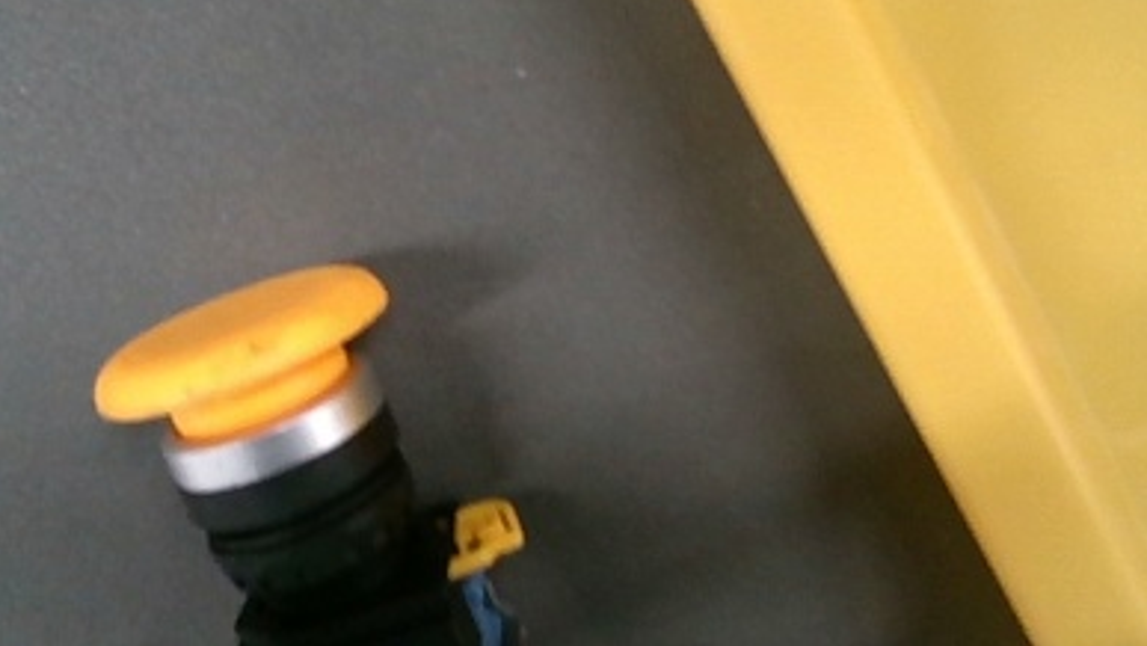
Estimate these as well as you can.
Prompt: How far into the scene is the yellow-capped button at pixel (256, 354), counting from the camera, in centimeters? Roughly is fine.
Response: 14 centimeters

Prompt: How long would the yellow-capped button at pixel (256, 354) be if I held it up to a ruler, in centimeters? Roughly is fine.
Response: 4 centimeters

